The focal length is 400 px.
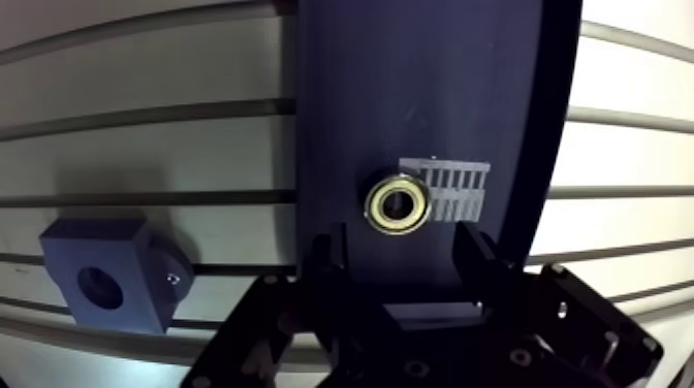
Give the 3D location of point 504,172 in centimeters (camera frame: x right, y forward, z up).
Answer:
(9.3, 20.0, 1.4)

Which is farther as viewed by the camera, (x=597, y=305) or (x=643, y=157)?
(x=643, y=157)

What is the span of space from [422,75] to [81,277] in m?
0.23

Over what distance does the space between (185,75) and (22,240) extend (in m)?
0.19

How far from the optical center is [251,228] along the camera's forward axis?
8.80 inches

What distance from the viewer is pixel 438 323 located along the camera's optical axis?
0.22 meters

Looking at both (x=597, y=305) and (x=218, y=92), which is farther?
(x=218, y=92)

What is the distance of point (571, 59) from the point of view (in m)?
0.15

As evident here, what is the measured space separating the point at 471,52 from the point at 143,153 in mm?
180

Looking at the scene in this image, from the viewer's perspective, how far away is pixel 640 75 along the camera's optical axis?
0.18 meters

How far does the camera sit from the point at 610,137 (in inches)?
7.72

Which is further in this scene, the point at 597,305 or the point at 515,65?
the point at 515,65

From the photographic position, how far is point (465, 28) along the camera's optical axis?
0.17 m

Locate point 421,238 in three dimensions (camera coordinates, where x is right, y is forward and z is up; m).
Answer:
(0.051, 0.220, -0.023)

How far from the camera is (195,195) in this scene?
8.63 inches

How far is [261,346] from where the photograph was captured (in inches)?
4.04

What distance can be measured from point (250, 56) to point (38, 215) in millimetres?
187

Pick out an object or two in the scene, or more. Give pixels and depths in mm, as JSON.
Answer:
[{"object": "bearing", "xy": [398, 204], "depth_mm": 203}, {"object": "housing", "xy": [102, 285], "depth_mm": 224}, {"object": "dark tray", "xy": [413, 82], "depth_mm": 181}]
